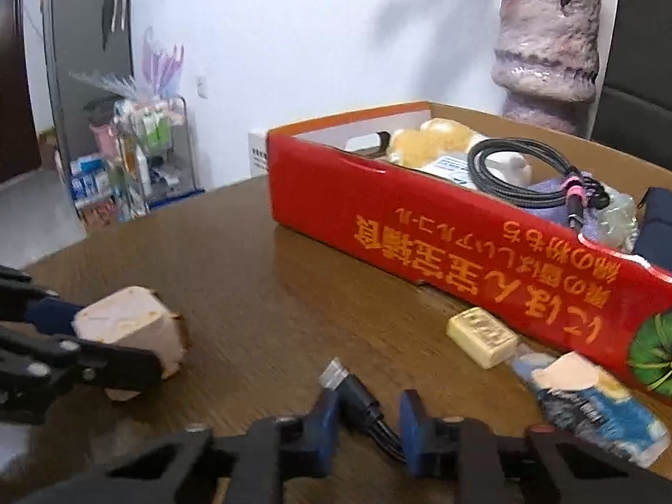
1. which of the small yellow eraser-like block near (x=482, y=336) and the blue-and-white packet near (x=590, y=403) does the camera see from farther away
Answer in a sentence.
Given the small yellow eraser-like block near (x=482, y=336) and the blue-and-white packet near (x=590, y=403), the farther one from the lens is the small yellow eraser-like block.
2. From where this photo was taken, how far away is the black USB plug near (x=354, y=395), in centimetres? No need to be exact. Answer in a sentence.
The estimated depth of the black USB plug near (x=354, y=395) from the camera is 16 centimetres.
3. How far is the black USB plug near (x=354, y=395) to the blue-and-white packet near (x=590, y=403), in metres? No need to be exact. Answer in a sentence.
The distance of the black USB plug near (x=354, y=395) from the blue-and-white packet near (x=590, y=403) is about 0.10 metres.
